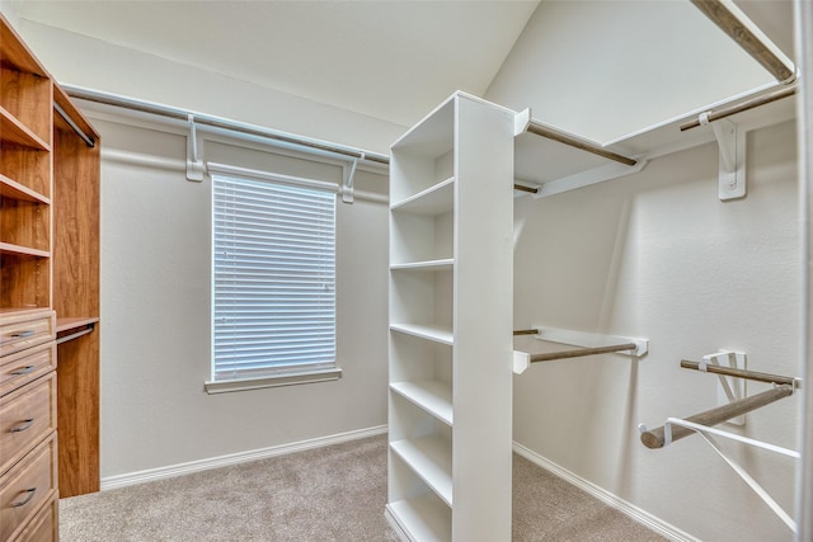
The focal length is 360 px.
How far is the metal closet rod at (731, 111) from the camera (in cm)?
117.5
